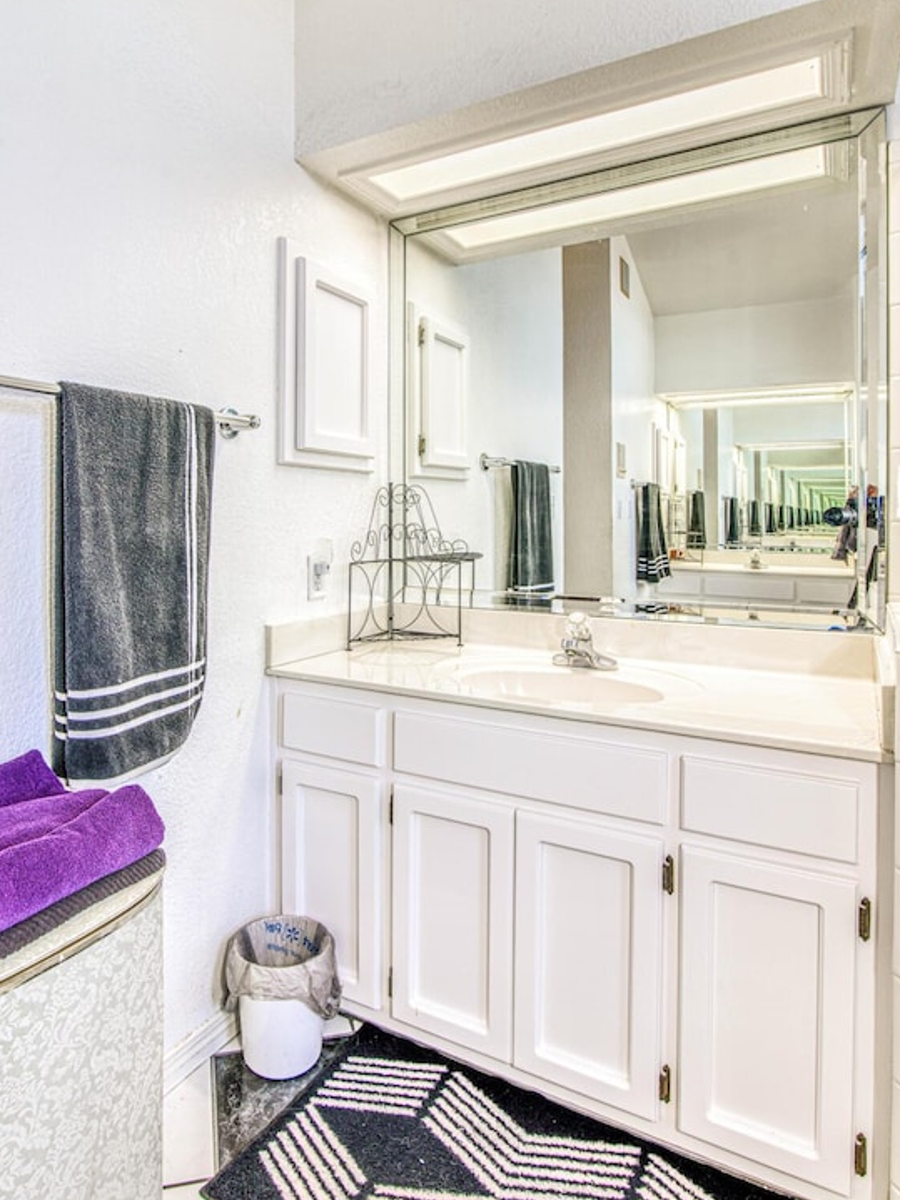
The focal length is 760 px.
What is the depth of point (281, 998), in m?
1.533
